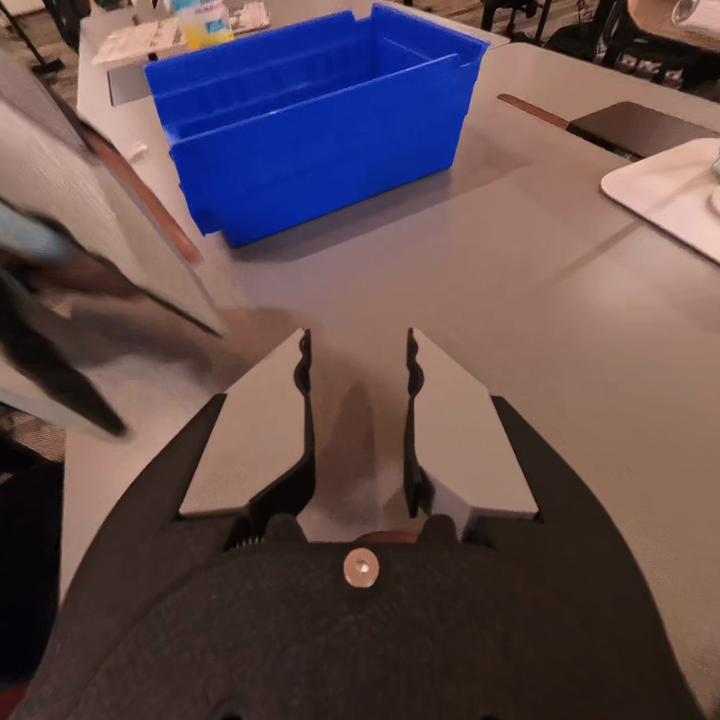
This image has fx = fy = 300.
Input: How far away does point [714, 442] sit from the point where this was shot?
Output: 7.0 inches
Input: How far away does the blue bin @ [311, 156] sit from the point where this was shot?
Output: 10.5 inches
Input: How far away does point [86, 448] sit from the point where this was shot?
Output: 8.3 inches
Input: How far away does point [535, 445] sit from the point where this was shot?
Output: 3.0 inches
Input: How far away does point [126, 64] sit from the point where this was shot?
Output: 27.2 inches
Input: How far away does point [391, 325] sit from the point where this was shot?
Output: 9.6 inches
